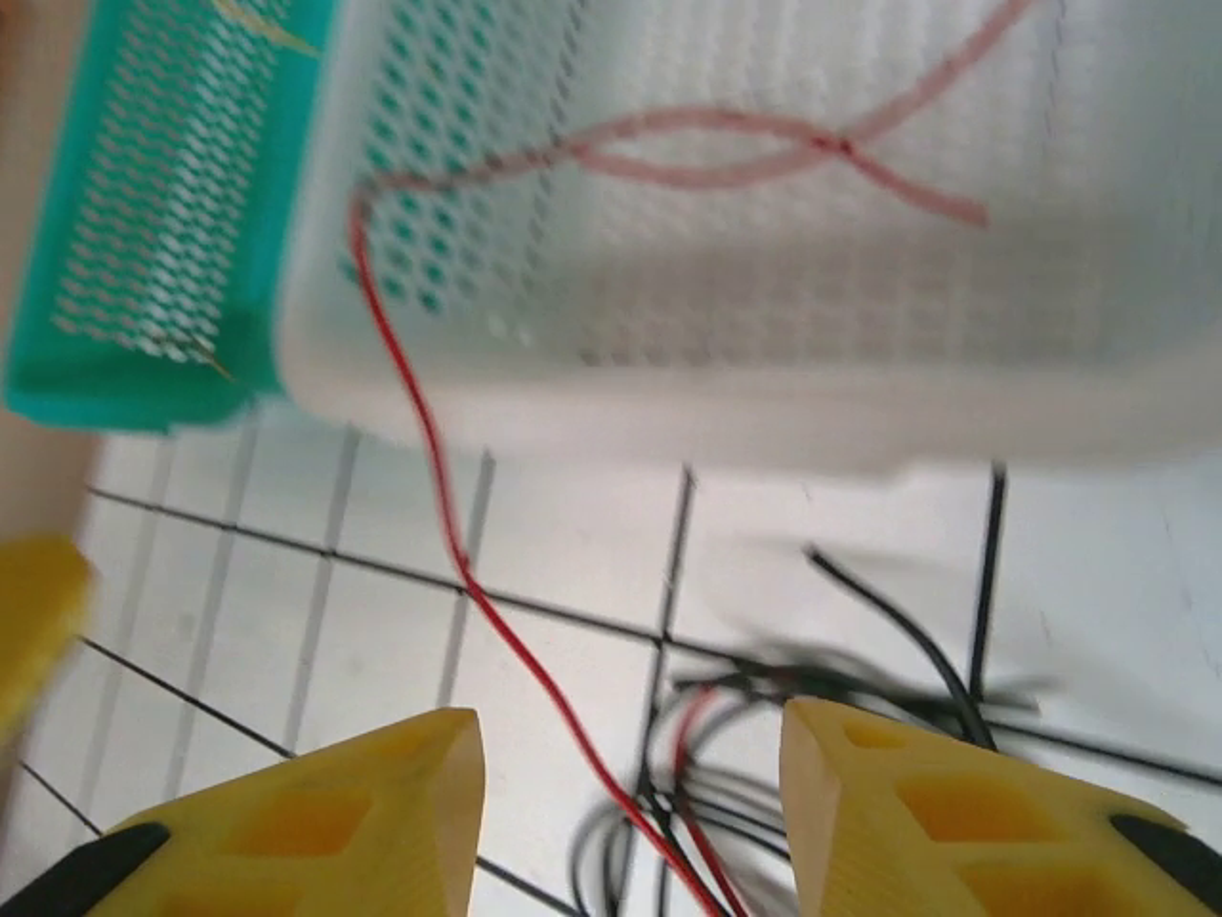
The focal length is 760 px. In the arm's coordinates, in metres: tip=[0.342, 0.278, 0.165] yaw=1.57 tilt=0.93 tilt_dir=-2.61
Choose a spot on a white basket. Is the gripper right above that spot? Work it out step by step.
White basket: at (804, 319)
Where the gripper would land: (927, 713)
Offset right in the picture: about -0.020 m
Offset up in the picture: about 0.124 m
Picture right, in the arm's axes = (cos(yaw), sin(yaw)) = (cos(1.57), sin(1.57)) = (0.001, 1.000)
Picture up, in the arm's axes = (-sin(yaw), cos(yaw)) = (-1.000, 0.001)
Move = offset right * picture right + offset up * picture up = -0.020 * (0.001, 1.000) + 0.124 * (-1.000, 0.001) = (-0.124, -0.020) m
New position = tip + move = (0.342, 0.278) + (-0.124, -0.020) = (0.218, 0.258) m
Distance to move = sqrt((-0.124)^2 + (-0.020)^2) = 0.126 m
Lined up (within 0.02 m)? 0.126 >= 0.02, so no
